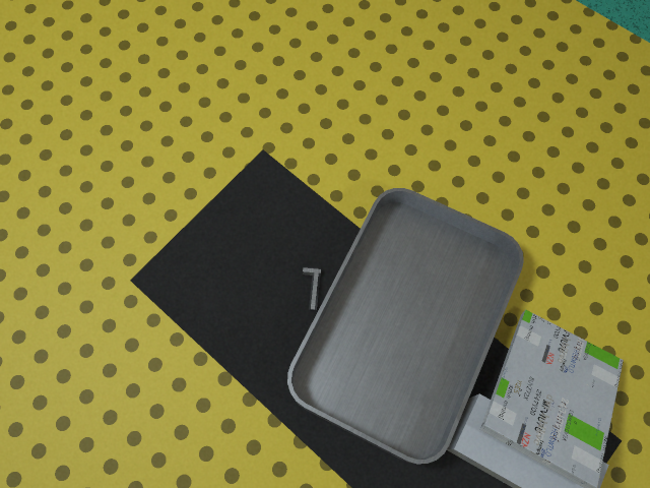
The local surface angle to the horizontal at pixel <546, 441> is 21 degrees.
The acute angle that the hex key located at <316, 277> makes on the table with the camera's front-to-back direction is 5 degrees.
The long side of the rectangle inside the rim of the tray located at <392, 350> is 24.5 cm.
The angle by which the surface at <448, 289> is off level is 0 degrees.
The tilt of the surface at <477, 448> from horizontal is 0 degrees.
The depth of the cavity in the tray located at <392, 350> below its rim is 3.2 cm.
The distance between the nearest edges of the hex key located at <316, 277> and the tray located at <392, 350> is 0.5 cm.
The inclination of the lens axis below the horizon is 71 degrees.
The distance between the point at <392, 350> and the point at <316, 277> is 11.1 cm.
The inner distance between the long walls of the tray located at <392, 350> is 16.0 cm.
